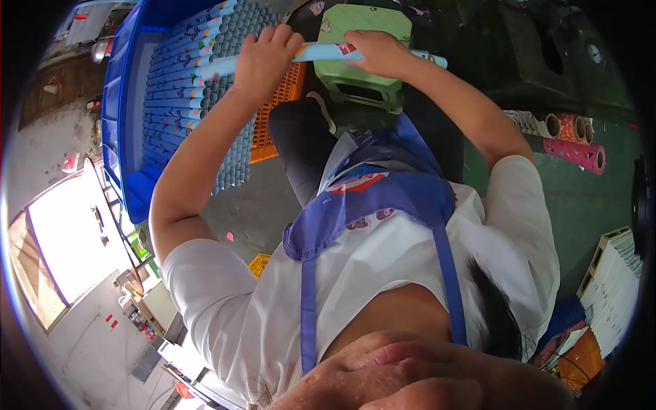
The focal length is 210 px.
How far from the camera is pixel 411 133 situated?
1.538 ft

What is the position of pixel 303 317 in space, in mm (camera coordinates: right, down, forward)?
(-23, 104, 179)

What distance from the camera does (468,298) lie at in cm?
14.7

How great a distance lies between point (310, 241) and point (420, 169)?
0.284 metres

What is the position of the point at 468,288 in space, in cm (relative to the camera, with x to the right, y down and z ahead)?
(13.0, 7.5, 15.3)

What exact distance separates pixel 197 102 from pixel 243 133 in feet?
0.719

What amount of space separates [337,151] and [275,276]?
0.412m

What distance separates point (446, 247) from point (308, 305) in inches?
5.85

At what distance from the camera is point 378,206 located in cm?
20.6

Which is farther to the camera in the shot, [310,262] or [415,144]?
[415,144]

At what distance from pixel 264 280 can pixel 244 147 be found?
0.567 metres

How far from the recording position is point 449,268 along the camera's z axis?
0.170 m

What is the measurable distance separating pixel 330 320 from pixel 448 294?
4.30 inches

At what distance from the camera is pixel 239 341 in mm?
156

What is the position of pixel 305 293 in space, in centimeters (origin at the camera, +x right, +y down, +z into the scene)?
(-2.3, 8.6, 19.9)

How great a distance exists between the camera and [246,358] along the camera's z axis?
0.146 meters

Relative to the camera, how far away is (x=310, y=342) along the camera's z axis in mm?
160

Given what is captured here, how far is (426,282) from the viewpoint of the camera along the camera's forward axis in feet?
0.577

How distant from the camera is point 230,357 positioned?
146mm
